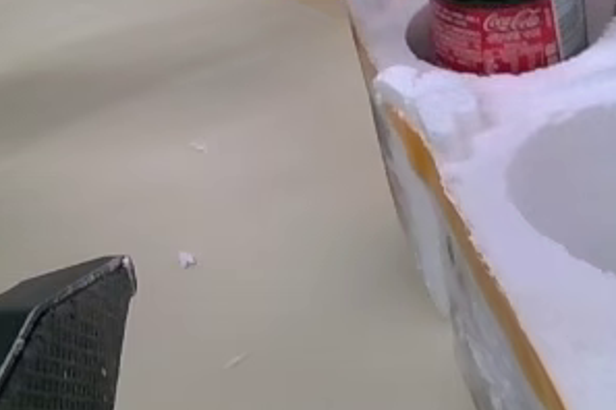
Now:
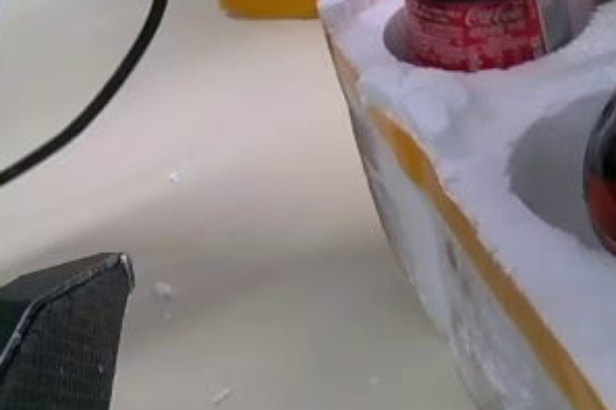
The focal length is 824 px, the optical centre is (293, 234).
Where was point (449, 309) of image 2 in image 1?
[447, 298]
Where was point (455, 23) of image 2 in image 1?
[473, 28]
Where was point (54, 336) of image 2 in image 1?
on the gripper
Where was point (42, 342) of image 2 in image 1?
on the gripper
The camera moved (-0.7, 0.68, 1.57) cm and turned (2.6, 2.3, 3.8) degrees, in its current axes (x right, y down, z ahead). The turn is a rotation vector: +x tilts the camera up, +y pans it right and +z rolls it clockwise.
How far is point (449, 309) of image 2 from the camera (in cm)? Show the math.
Same point in image 1: (447, 298)
Lens distortion: small
Without the rotation = (447, 298) rotated by (-2.6, -2.3, -3.8) degrees = (419, 326)
Disparity in x = 419 - 449 = -30 px
Pixels from centre = 419 - 293 = 126 px
Depth = (focal length × move right - pixels from centre × move ahead) / disparity = (824 × (-0.7) - 126 × 1.57) / (-30) = (-576.8 - 197.82) / (-30) = -774.62 / (-30) = 25.8 cm
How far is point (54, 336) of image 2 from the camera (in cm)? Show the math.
Same point in image 1: it moves with the camera, so can't triangulate
Estimated depth ≈ 7.8 cm
